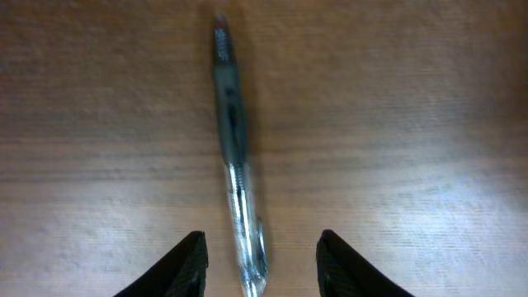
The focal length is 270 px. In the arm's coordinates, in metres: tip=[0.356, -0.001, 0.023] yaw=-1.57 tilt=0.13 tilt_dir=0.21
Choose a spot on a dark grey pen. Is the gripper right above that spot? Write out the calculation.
Dark grey pen: pixel (229, 112)
Where the gripper would land: (265, 198)
Offset right in the image: about -0.015 m
Offset up in the image: about 0.042 m
Image right, in the arm's axes = (cos(yaw), sin(yaw)) = (cos(-1.57), sin(-1.57)) = (0.001, -1.000)
Image up, in the arm's axes = (-sin(yaw), cos(yaw)) = (1.000, 0.001)
Move = offset right * image right + offset up * image up = -0.015 * (0.001, -1.000) + 0.042 * (1.000, 0.001) = (0.042, 0.015) m
New position = tip + move = (0.356, -0.001) + (0.042, 0.015) = (0.398, 0.014) m
Distance to move = sqrt(0.042^2 + 0.015^2) = 0.045 m
Lined up (within 0.02 m)? 0.045 >= 0.02, so no
